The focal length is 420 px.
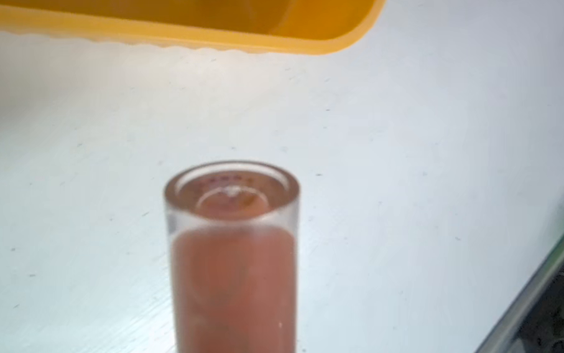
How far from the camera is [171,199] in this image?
0.065 meters

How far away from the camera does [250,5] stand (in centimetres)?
23.2

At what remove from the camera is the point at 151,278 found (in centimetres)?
21.2

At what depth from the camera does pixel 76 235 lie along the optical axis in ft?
0.630

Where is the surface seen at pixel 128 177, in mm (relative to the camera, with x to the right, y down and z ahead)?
(-76, 0, 203)

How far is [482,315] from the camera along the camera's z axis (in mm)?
369

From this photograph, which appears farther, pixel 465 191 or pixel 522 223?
pixel 522 223

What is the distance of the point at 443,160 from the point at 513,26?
145 millimetres

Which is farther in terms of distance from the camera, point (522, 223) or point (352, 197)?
point (522, 223)

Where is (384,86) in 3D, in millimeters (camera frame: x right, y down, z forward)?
(71, -59, 295)

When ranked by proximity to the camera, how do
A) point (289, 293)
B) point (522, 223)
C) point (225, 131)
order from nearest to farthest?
1. point (289, 293)
2. point (225, 131)
3. point (522, 223)

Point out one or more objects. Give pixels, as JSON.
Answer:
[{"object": "lipstick", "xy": [232, 299]}]

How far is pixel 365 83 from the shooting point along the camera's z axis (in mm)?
285

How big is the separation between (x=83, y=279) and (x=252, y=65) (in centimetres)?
13.7

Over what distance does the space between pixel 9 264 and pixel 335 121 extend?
19.2 centimetres

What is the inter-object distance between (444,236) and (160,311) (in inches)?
8.87

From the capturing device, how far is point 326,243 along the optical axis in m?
0.273

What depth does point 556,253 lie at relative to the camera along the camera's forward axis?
1.408ft
